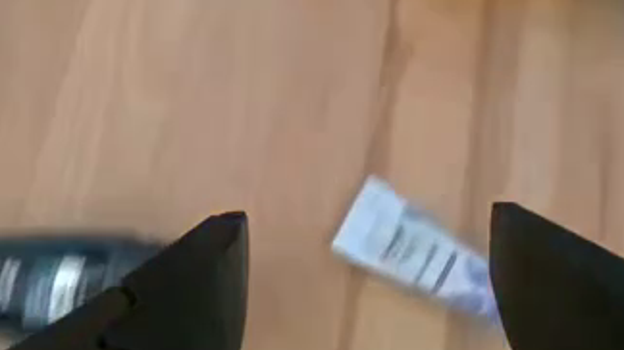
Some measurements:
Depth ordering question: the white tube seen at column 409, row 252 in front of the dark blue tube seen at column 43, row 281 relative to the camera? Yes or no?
No.
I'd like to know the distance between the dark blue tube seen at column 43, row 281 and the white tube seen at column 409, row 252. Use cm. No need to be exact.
14
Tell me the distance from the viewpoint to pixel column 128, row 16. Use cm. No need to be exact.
28
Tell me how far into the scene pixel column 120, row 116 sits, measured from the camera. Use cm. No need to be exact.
27
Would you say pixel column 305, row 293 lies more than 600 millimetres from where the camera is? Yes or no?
No.
